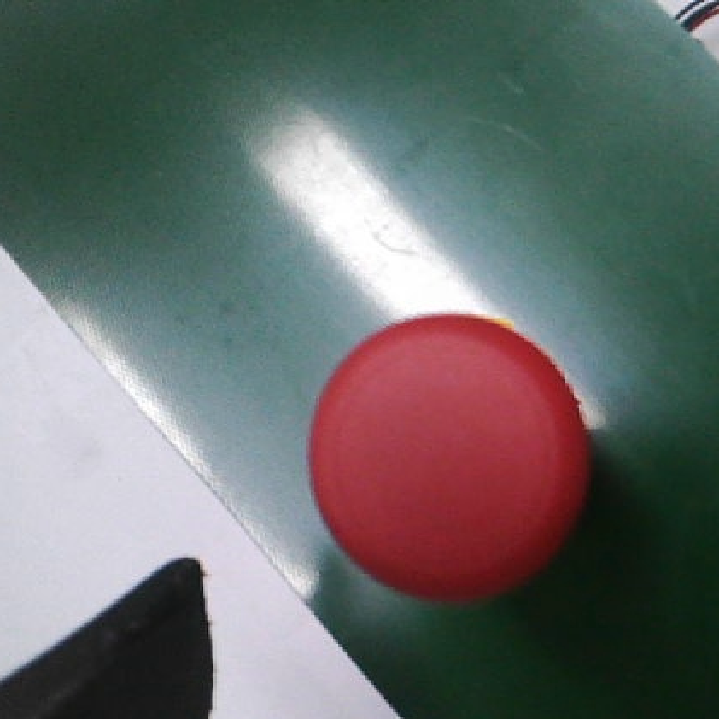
**I'm about to grab the red button at (450, 443). How wide is it?**
3.8 centimeters

**So how far away from us is the red button at (450, 443) in this picture?**
11.3 centimeters

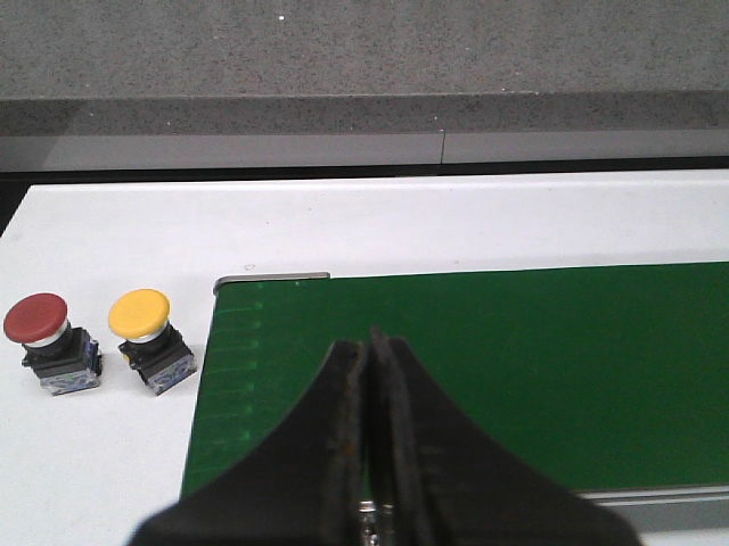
**I'm about to grab the yellow button at (140, 313). How wide is it?**
3.7 centimeters

**So how far away from us is the red button at (37, 317) in this picture?**
35.9 centimeters

